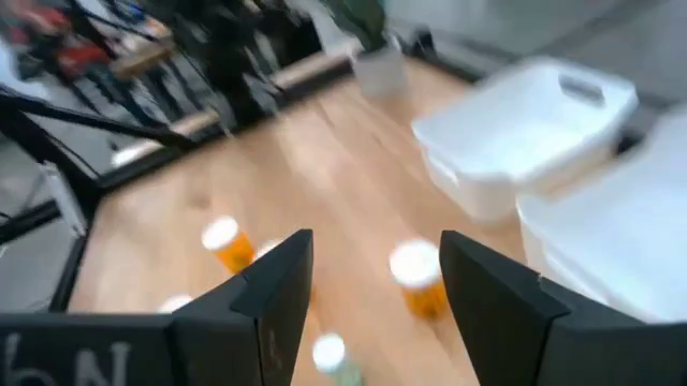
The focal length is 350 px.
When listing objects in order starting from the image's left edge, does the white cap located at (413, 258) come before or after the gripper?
after
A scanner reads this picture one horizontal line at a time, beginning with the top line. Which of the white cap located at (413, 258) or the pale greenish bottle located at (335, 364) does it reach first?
the white cap
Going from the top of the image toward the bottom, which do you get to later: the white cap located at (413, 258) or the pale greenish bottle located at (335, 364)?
the pale greenish bottle
